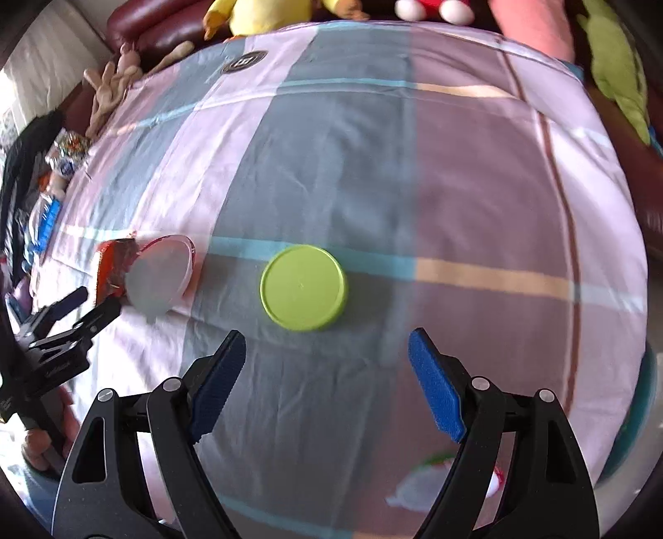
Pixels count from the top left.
the cup at [159, 277] distance from lens (cm) = 16
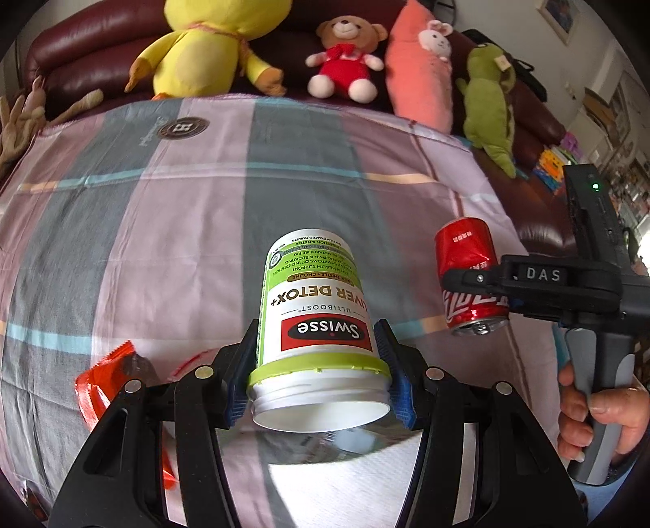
the striped cloth at [162, 203] distance from lens (cm) = 22
